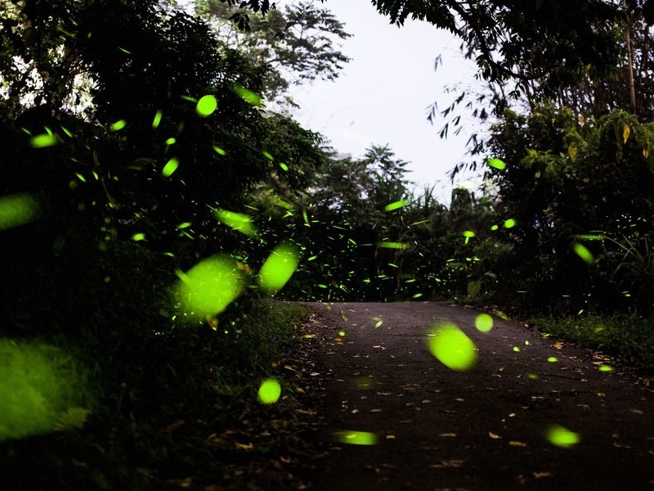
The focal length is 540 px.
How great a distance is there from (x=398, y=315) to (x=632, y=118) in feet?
16.5

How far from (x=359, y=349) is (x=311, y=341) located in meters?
0.77

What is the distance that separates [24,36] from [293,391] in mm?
4123

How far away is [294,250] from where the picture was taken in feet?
48.4

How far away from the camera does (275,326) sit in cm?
710

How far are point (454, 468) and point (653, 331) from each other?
16.2 ft

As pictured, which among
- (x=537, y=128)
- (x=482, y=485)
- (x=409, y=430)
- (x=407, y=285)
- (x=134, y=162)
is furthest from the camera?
(x=407, y=285)

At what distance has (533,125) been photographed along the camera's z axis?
10.4 metres

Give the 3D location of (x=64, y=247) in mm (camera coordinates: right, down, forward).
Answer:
(-2014, 16, 4216)

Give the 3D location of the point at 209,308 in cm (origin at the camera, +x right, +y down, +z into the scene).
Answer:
(-113, 61, 528)

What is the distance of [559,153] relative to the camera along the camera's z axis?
973 cm

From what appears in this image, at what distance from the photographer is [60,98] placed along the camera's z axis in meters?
6.29

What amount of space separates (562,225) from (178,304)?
6.91 meters

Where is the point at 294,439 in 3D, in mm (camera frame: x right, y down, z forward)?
(-223, 1341, 3755)

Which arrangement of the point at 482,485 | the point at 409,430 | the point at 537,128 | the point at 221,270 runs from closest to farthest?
the point at 482,485 < the point at 409,430 < the point at 221,270 < the point at 537,128

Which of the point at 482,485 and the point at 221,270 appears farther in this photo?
the point at 221,270

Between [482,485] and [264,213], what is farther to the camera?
[264,213]

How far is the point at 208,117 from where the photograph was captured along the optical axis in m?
6.38

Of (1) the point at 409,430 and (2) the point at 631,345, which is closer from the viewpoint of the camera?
(1) the point at 409,430

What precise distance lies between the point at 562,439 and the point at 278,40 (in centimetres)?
2002

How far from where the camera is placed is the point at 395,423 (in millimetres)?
4154

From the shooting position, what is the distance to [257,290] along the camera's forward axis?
7.39 metres

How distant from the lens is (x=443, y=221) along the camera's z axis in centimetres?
1703
